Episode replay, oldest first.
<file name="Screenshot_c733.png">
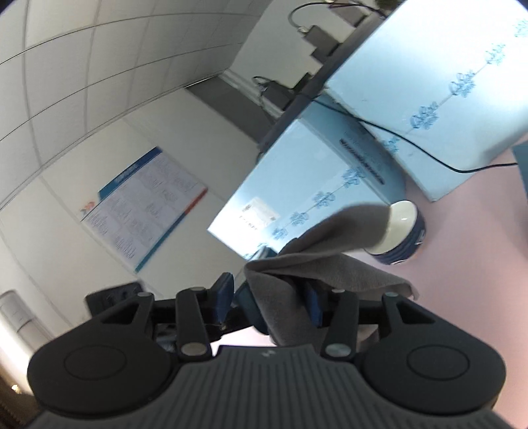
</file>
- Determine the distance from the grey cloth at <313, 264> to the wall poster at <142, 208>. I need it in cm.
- Roughly 217 cm
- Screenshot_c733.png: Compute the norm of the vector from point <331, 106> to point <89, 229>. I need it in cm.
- Roughly 201 cm
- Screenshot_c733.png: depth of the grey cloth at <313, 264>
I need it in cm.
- Roughly 12 cm
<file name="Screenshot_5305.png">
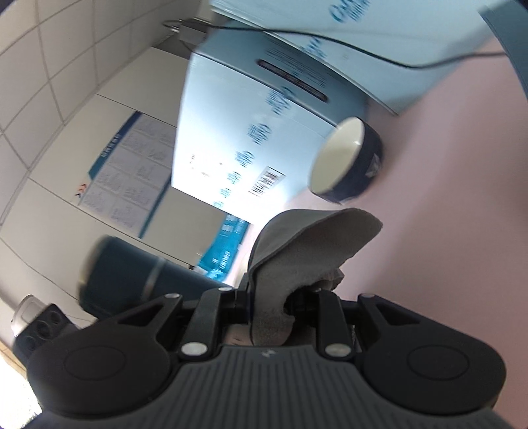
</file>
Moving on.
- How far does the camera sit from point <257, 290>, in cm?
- Roughly 10 cm
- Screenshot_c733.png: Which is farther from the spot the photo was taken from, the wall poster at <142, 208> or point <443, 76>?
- The wall poster at <142, 208>
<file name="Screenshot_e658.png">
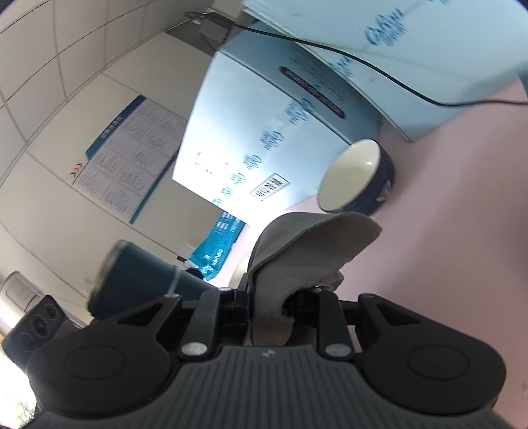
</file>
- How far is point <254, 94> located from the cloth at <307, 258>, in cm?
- Roughly 28 cm
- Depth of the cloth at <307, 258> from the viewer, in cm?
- Roughly 11 cm
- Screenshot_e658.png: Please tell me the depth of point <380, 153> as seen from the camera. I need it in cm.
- Roughly 25 cm
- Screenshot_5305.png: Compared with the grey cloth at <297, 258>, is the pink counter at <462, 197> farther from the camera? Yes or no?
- Yes
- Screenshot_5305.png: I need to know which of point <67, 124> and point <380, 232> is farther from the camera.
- Point <67, 124>
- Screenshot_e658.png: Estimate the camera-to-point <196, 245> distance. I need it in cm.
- Roughly 193 cm
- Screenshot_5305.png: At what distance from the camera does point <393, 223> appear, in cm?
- Roughly 22 cm
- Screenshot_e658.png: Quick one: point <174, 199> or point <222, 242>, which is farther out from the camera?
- Point <174, 199>
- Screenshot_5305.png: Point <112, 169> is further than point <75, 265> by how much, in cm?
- Roughly 36 cm
